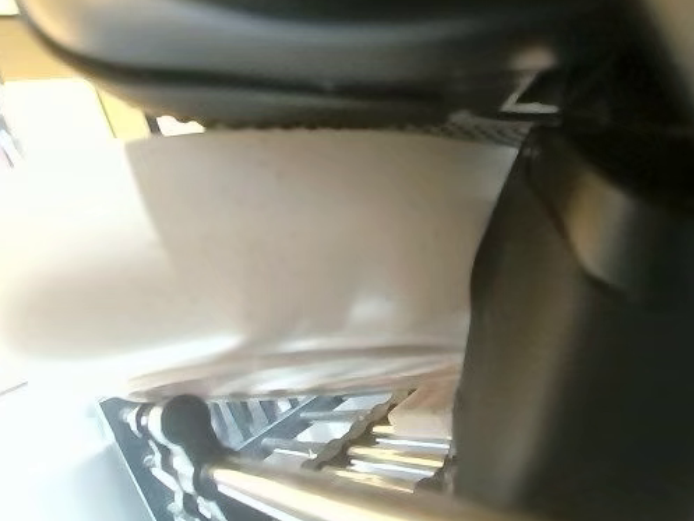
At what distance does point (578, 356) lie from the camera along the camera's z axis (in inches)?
2.29

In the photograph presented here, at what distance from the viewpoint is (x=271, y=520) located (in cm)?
10.6

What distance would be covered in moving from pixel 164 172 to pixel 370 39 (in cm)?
5.3

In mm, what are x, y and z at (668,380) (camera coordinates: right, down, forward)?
(48, 18, 58)

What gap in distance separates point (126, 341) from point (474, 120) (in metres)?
0.10

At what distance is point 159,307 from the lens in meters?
0.11

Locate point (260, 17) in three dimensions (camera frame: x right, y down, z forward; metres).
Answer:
(-0.012, -0.034, 0.065)

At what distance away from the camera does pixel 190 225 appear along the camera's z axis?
97 mm

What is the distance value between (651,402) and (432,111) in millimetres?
57

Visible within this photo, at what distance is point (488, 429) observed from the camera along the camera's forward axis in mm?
70

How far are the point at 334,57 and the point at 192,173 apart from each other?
43 mm

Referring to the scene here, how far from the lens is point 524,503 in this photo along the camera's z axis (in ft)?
0.21

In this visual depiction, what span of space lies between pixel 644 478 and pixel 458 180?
0.06 meters

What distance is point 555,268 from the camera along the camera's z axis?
0.202ft

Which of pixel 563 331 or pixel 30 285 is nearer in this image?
pixel 563 331

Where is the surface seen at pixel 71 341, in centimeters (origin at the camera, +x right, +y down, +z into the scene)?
(-6.6, 2.0, 11.3)

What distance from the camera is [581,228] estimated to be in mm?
59

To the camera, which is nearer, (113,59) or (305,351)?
(113,59)

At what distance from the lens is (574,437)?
6.0cm

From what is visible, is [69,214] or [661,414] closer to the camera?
[661,414]
